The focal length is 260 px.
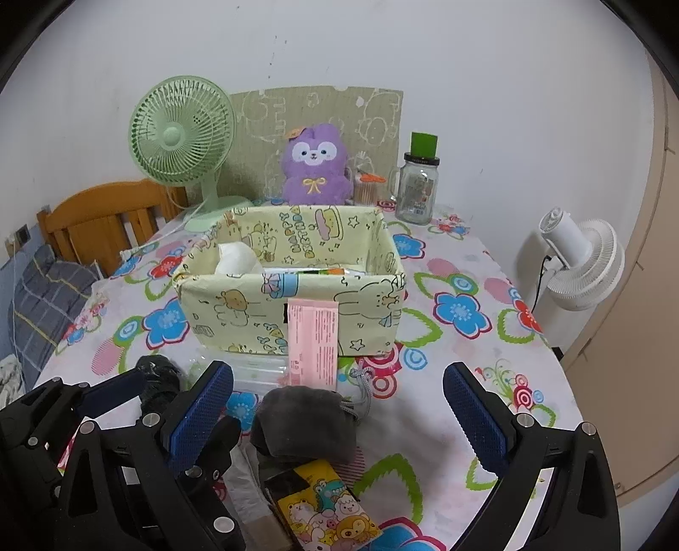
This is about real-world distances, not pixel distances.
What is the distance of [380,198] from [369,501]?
566mm

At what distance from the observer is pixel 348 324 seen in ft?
0.717

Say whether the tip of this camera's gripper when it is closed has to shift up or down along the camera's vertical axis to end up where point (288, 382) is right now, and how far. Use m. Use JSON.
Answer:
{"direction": "down", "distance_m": 0.042}

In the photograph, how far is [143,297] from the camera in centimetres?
31.5

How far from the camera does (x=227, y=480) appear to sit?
0.137 m

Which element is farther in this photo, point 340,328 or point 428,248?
point 428,248

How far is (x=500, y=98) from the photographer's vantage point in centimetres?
41.7

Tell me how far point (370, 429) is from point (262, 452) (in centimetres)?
8.9

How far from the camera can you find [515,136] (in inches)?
18.52

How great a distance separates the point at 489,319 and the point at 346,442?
9.47 inches

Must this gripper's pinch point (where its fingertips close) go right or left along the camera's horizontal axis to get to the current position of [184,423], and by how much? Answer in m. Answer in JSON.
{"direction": "left", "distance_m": 0.050}

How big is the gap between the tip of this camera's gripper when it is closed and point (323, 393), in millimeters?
70

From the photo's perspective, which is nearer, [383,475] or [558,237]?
[383,475]

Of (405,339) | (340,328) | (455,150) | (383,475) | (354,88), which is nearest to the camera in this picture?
(383,475)

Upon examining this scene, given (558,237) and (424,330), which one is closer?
(424,330)

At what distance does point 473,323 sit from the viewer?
28.9 cm

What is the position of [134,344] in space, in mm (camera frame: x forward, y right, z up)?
(245, -249, -67)

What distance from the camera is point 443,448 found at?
174 millimetres

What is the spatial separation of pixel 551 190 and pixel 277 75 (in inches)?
31.63

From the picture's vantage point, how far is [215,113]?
0.326 meters

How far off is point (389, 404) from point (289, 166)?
47.1cm

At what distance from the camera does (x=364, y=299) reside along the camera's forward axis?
20.0 centimetres

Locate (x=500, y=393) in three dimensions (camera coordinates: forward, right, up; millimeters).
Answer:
(209, 162, -103)

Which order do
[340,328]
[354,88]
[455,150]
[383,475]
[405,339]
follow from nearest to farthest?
[383,475]
[340,328]
[405,339]
[354,88]
[455,150]

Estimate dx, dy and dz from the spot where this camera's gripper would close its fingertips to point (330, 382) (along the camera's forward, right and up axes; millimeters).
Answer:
(74, -7, -38)

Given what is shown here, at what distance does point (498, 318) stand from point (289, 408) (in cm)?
27.7

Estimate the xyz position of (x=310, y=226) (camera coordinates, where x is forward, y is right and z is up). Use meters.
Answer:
(0.317, -0.034, 0.079)
